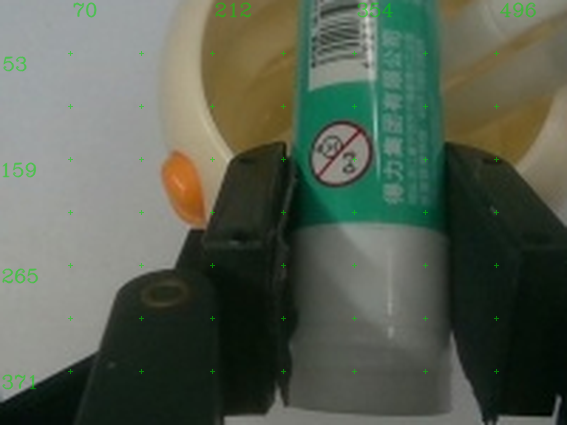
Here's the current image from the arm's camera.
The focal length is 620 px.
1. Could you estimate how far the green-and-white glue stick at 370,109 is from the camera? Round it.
3 in
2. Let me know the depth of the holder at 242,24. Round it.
6 in
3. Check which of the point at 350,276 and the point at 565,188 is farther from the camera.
the point at 565,188
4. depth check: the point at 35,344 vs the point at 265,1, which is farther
the point at 35,344
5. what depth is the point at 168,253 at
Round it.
9 in
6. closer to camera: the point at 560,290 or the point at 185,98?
the point at 560,290
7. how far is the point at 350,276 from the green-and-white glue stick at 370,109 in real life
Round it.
1 in
